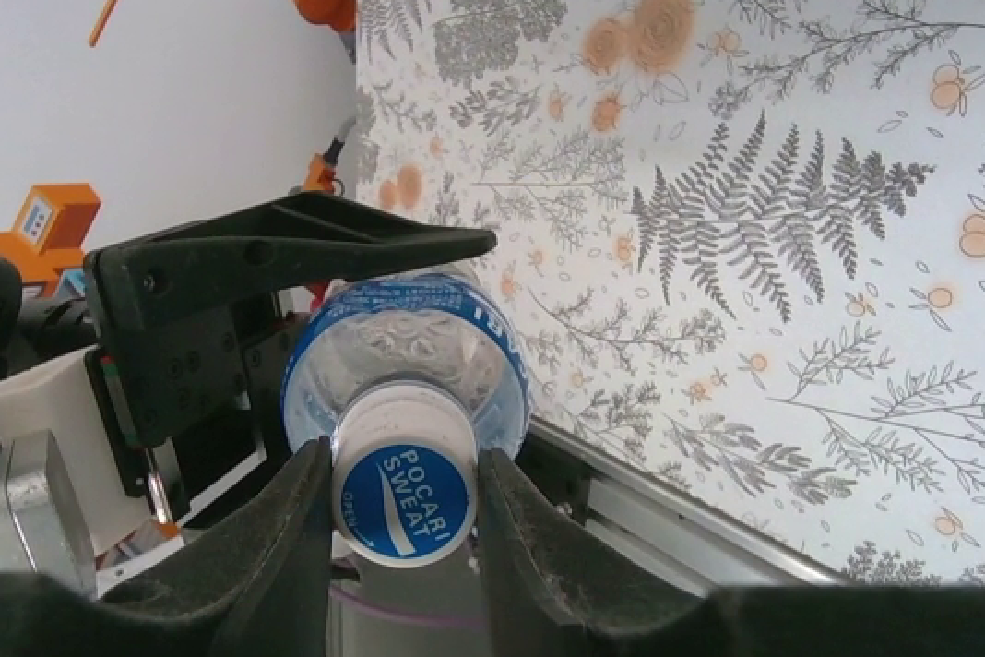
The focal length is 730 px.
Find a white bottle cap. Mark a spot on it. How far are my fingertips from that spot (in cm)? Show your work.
Where the fingertips would meet: at (408, 458), depth ≈ 14.9 cm
White bottle cap: at (406, 451), depth ≈ 13.3 cm
Forward = object depth − fingertip depth = 13.3 − 14.9 = -1.6 cm
Right of the fingertips ≈ 0.0 cm
Down from the fingertips ≈ -0.3 cm
Total distance = √(forward² + right² + down²) = √((-1.6)² + 0.0² + (-0.3)²) = 1.6 cm
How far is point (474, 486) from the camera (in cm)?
13.4
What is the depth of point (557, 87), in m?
0.463
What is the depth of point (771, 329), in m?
0.361
